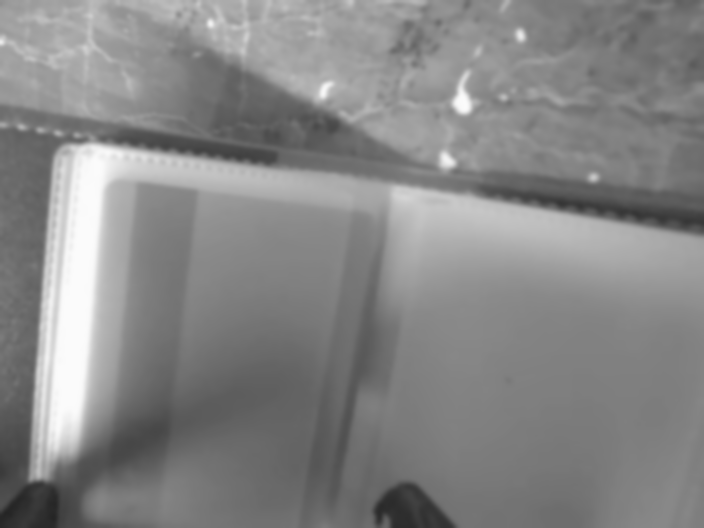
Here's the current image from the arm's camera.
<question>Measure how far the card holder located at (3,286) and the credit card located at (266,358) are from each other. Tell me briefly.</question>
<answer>Just about 4.9 cm.</answer>
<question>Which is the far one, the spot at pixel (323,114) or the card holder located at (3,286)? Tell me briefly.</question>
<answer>The spot at pixel (323,114), I'd say.</answer>
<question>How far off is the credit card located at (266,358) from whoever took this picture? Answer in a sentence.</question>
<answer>The credit card located at (266,358) sits about 8.5 cm away.</answer>
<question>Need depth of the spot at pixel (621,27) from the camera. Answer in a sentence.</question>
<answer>The depth is 10.2 cm.</answer>
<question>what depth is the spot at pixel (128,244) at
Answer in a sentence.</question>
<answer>The spot at pixel (128,244) sits about 7.1 cm away.</answer>
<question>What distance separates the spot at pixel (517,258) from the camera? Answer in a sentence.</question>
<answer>The depth is 9.6 cm.</answer>
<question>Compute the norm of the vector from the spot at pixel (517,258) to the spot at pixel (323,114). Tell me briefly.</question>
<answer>Best guess: 4.9 cm.</answer>
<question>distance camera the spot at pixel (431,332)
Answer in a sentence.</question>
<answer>The spot at pixel (431,332) sits about 9.8 cm away.</answer>
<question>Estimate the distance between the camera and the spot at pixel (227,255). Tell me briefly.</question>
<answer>Looks like 7.8 cm.</answer>
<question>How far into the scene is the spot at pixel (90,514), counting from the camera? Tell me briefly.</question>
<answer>About 7.8 cm from the camera.</answer>
